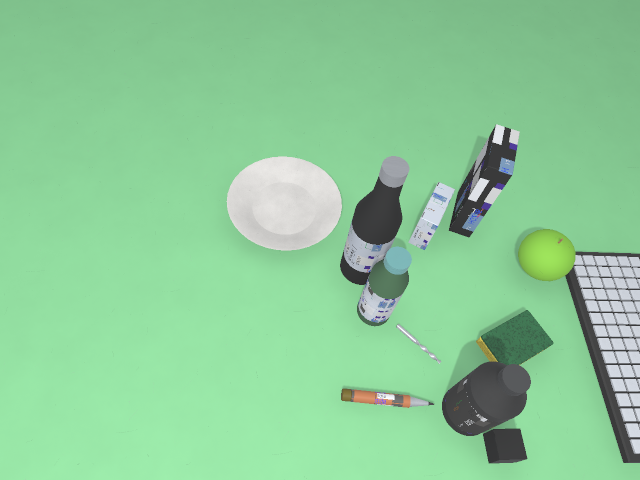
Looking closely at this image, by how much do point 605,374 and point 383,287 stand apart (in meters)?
0.342

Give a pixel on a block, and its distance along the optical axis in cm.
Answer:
(504,446), 58.2 cm

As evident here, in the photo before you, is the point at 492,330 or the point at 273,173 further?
the point at 273,173

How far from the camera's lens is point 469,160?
2.816 feet

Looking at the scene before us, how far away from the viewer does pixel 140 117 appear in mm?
836

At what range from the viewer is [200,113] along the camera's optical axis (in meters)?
0.854

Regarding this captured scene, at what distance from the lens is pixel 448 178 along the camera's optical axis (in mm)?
833

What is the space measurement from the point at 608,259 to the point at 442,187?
0.286m

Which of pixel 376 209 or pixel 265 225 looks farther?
pixel 265 225

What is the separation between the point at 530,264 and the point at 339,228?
0.283 metres

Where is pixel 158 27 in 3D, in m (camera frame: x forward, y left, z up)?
(0.959, 0.315, 0.415)

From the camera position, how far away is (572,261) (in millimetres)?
699

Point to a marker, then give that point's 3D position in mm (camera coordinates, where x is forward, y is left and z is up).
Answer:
(381, 398), at (616, -77, -199)

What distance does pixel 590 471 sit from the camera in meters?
0.610

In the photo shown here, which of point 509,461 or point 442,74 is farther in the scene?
point 442,74

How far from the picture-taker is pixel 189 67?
0.910 meters

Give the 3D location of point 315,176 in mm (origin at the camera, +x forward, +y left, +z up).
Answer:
(787, 7, 102)

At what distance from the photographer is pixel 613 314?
71.2 centimetres

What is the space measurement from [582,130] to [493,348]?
0.515 meters
